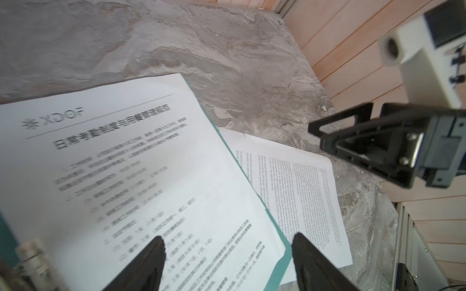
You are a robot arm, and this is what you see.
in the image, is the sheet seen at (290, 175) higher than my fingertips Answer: Yes.
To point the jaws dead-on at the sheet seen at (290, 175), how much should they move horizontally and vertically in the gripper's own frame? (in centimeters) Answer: 12.0 cm to the right, 9.2 cm down.
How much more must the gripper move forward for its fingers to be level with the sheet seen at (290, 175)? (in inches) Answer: 7.6 in.
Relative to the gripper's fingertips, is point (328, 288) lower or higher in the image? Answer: Lower.
